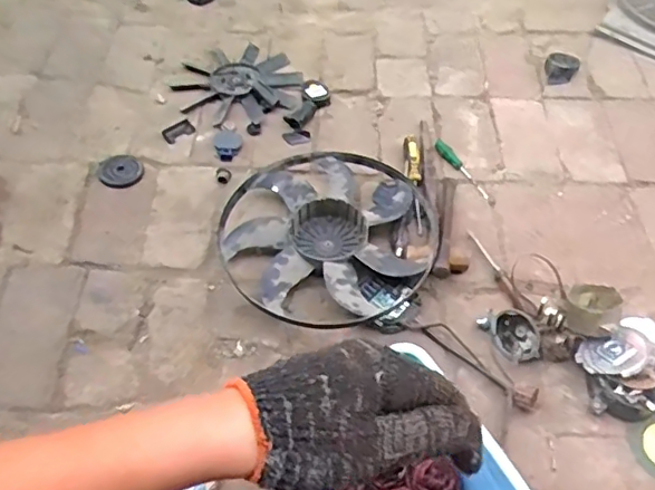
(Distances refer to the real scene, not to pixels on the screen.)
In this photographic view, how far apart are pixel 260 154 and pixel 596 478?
772 millimetres

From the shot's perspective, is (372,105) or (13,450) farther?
(372,105)

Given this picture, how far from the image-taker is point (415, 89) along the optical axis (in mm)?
1337

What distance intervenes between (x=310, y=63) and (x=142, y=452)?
1178 millimetres

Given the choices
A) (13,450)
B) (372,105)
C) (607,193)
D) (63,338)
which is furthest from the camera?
(372,105)

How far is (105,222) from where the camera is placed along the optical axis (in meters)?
1.04

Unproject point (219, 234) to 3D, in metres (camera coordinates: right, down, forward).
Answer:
(-0.183, -0.017, 1.067)

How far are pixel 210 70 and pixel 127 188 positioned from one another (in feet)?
1.08

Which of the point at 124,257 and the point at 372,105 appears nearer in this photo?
the point at 124,257

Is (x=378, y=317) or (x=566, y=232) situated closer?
(x=378, y=317)

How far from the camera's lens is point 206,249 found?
1082mm

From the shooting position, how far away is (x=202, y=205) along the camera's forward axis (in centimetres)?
113.2

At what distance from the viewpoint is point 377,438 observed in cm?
29.7

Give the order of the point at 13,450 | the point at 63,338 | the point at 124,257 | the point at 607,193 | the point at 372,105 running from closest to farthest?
the point at 13,450, the point at 63,338, the point at 124,257, the point at 607,193, the point at 372,105

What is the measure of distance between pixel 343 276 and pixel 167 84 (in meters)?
0.62

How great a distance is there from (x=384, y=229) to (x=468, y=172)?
8.80 inches

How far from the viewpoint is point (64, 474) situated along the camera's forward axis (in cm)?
28.2

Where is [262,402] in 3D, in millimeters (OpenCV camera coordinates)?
(-31, 75, 302)

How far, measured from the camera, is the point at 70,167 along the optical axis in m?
1.19

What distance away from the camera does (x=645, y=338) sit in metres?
0.91

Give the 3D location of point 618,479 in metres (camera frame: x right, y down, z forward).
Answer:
(0.396, 0.318, 0.858)

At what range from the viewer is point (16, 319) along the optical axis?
0.99 meters

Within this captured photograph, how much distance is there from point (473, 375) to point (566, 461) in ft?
0.55
